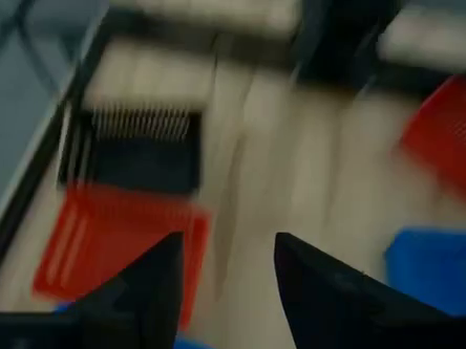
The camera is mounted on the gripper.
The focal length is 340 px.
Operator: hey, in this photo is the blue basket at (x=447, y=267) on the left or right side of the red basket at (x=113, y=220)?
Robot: right
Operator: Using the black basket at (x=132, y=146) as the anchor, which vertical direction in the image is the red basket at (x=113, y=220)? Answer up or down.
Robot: down
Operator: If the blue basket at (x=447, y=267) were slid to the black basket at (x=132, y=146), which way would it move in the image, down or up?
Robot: up
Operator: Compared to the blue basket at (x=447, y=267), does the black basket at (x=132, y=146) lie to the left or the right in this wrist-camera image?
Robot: left
